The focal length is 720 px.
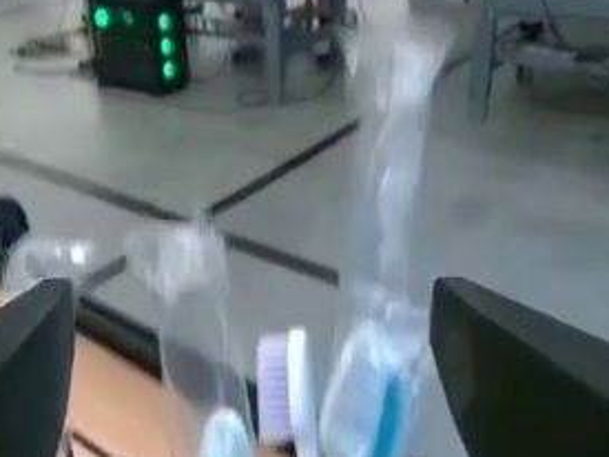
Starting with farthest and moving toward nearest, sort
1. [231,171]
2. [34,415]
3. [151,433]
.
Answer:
[231,171]
[151,433]
[34,415]

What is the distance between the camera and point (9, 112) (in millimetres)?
3339

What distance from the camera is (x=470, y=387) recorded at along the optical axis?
0.329 feet

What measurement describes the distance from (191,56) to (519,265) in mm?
2353

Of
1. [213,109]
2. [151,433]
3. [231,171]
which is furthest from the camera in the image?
[213,109]

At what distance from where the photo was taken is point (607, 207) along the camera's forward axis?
244.5 cm

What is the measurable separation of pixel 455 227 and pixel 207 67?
78.97 inches

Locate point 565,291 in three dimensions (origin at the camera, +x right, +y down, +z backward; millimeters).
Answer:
(680, 163, -2039)

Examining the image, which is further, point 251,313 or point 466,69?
point 466,69

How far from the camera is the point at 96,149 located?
9.552ft

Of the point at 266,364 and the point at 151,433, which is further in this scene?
the point at 151,433

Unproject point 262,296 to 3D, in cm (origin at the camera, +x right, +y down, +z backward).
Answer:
(-12.3, 18.5, -202.0)

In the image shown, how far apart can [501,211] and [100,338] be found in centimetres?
210.8

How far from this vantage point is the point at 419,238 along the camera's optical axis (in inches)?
90.15

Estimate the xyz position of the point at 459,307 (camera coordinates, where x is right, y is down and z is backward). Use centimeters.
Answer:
(2.1, 1.1, -10.3)

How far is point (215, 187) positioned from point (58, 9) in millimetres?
3239

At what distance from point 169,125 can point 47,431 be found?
3.131 m

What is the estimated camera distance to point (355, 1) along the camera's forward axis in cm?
502.0

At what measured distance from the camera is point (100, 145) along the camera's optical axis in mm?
2959

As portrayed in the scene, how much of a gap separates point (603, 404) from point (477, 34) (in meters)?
3.159

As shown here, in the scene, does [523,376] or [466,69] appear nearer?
[523,376]

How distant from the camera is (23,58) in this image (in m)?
4.123

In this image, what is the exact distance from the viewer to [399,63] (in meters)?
0.179
